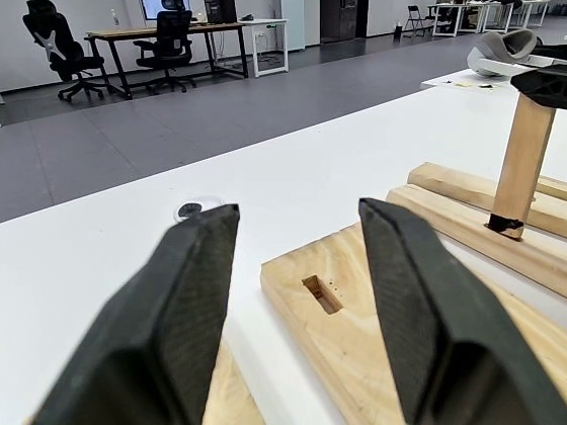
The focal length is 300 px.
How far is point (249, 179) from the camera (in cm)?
41.7
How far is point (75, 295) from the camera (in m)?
0.262
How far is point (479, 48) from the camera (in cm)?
79.7
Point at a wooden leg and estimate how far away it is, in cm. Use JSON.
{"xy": [533, 118], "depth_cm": 22.9}
